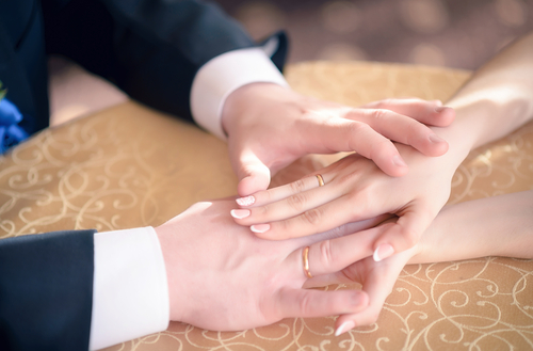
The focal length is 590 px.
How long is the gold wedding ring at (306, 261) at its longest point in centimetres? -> 2.0 centimeters
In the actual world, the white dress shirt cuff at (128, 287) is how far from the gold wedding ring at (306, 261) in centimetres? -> 12.3 centimeters
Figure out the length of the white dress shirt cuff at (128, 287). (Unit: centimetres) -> 7.7 centimeters
